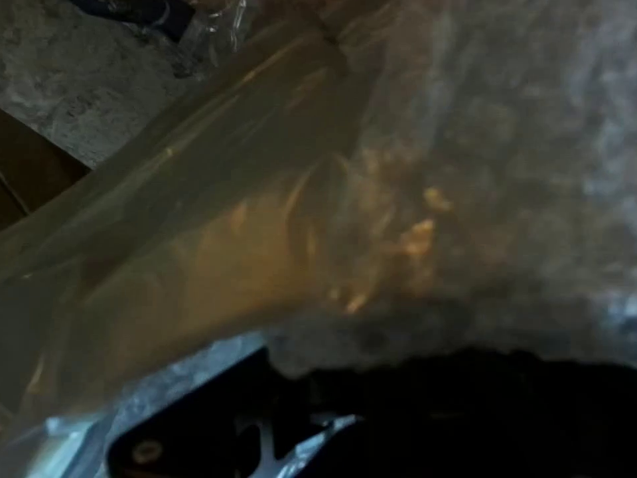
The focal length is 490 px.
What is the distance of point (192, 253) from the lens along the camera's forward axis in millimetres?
93

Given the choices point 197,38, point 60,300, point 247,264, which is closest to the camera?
point 247,264

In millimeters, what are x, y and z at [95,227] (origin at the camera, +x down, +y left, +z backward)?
(-3, 59, -126)

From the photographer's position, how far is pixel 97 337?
0.320ft

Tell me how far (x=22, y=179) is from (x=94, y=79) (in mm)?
605

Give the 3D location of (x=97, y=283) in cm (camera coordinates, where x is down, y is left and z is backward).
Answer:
(1.0, 4.9, -10.5)

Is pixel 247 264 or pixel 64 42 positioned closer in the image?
pixel 247 264

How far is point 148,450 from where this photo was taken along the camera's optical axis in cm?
8.3

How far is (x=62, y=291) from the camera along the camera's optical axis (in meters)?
0.112

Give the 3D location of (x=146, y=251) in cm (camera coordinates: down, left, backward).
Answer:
(0.3, 3.6, -9.9)

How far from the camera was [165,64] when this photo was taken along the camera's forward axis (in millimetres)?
318

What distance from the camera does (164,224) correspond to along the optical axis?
105mm

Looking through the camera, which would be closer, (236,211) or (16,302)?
(236,211)

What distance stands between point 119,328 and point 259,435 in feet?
0.119

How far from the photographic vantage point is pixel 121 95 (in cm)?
33.2

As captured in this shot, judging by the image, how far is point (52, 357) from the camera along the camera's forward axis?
103mm

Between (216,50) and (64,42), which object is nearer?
(216,50)

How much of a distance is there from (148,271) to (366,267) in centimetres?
4.4

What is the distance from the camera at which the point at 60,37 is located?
1.014ft

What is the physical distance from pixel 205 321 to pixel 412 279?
0.037 m

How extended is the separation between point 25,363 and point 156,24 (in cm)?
20.2

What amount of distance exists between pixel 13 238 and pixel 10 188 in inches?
29.77

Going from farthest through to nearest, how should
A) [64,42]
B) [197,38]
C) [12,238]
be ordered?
[64,42] → [197,38] → [12,238]
